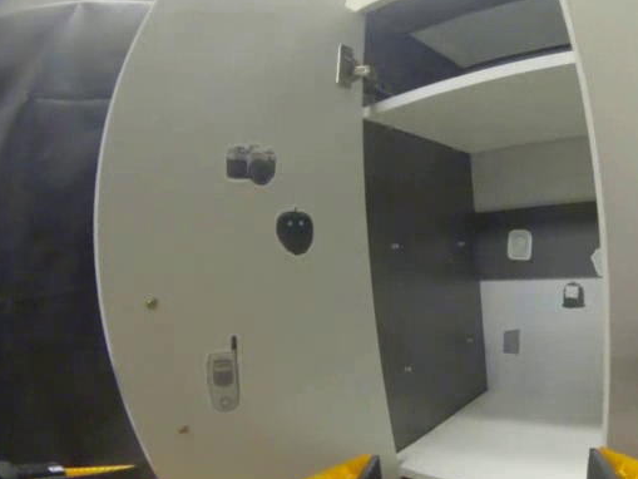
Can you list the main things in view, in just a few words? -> Open cabinet, shelves, door with picture cutouts, hinge, dark backdrop, orange gripper tips
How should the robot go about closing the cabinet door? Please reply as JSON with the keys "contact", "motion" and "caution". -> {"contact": "the free edge of the door, away from the hinge", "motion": "push gently so the door swings around its hinge until it is shut", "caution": "move the gripper clear of the opening so it doesn't get caught"}
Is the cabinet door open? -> Yes, the door is swung open, showing the inside of the cabinet.
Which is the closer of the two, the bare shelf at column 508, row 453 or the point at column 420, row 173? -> the bare shelf at column 508, row 453
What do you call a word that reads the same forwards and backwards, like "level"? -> A word that reads the same in both directions is called a palindrome.
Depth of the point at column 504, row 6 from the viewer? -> 0.380 m
